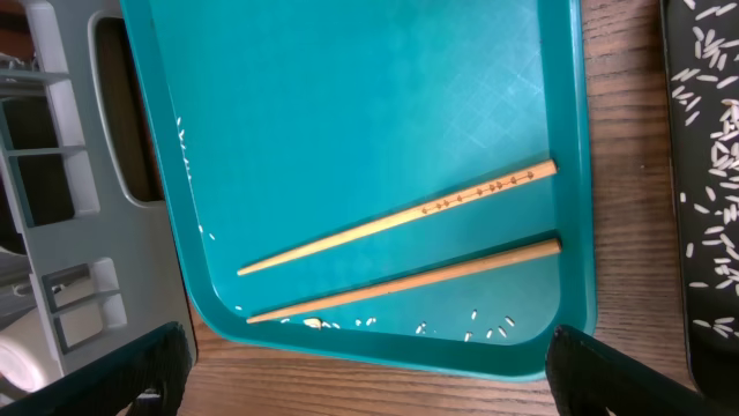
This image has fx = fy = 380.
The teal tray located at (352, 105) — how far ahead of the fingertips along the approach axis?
The teal tray located at (352, 105): 163 millimetres.
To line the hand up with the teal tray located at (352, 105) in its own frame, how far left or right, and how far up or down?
The gripper should go 9 millimetres left and 32 millimetres up.
